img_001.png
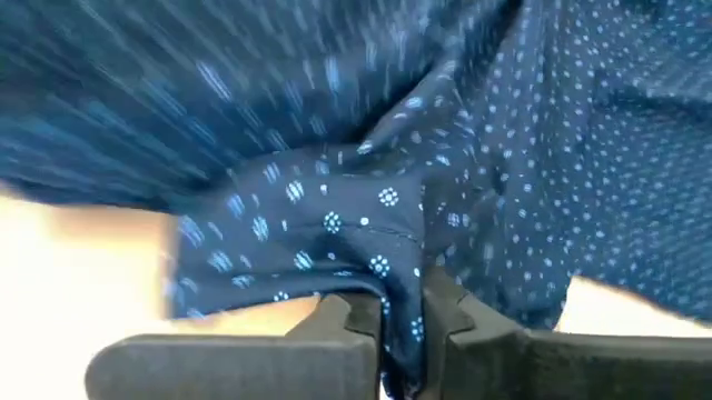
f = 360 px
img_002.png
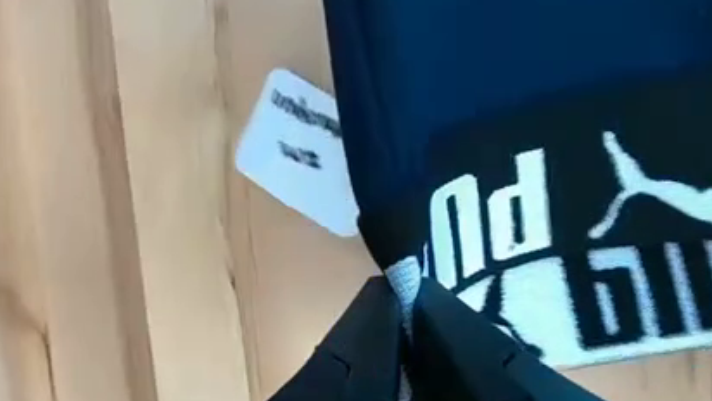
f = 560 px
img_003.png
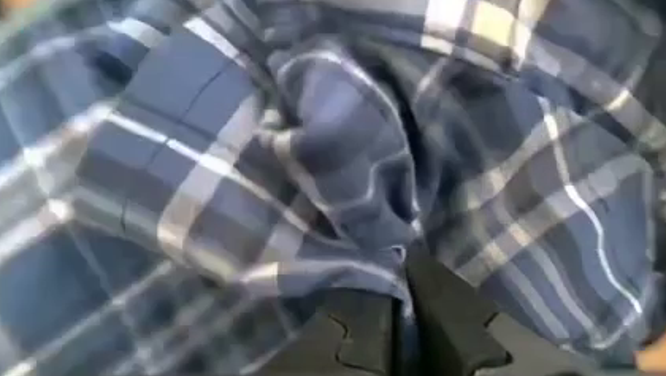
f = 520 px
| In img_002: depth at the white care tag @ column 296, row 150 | 17.5 cm |
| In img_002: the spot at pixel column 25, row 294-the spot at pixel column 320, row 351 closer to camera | the spot at pixel column 320, row 351 |
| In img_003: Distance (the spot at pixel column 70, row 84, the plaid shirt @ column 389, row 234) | 9.3 cm |
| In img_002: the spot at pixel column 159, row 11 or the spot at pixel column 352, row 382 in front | the spot at pixel column 352, row 382 |
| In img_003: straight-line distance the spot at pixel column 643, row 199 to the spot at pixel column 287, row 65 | 9.7 cm |
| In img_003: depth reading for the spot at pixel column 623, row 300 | 12.1 cm |
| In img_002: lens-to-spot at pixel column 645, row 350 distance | 14.9 cm |
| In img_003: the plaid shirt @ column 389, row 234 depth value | 9.8 cm |
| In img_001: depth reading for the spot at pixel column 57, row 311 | 14.9 cm |
